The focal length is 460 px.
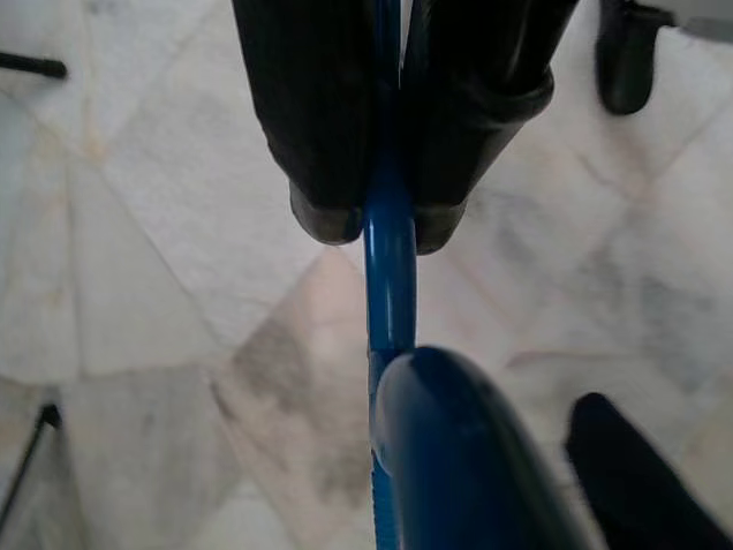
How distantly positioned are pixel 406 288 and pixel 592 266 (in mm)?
626

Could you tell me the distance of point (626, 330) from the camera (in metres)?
0.640

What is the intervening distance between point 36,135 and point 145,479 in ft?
1.747

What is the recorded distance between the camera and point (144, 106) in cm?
61.8

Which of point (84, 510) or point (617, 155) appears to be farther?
point (84, 510)

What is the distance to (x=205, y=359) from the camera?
672mm

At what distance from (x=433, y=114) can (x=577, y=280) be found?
636 mm

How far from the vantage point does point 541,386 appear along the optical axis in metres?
0.656

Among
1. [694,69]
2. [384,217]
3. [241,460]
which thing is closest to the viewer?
[384,217]

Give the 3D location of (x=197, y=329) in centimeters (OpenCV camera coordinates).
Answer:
(-24.4, 7.8, 66.5)

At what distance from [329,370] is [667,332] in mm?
481

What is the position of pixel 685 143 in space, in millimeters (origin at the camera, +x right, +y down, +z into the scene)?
(416, -172, 597)

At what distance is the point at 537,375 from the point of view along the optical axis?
653 millimetres

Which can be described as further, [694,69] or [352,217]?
[694,69]

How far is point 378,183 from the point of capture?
73 mm

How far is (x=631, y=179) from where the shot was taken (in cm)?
60.6

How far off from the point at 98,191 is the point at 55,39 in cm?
20.0

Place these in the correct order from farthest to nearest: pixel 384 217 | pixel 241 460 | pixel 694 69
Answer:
pixel 241 460, pixel 694 69, pixel 384 217

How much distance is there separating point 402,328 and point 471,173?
2.9cm

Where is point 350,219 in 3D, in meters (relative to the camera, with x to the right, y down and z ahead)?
(-0.003, -0.010, 0.081)

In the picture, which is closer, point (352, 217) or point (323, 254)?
point (352, 217)

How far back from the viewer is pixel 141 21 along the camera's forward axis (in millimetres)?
601

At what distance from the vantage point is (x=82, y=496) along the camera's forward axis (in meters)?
0.748
